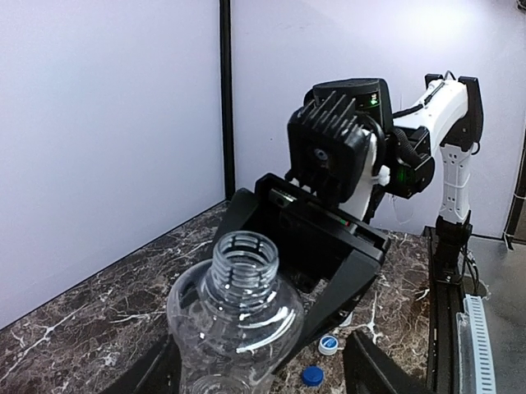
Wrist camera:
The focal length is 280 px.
### Relative to the camera, what is the 3D location of the bottle? Give three values in mm along the axes x right, y down, z forward.
(-7, 47, 108)

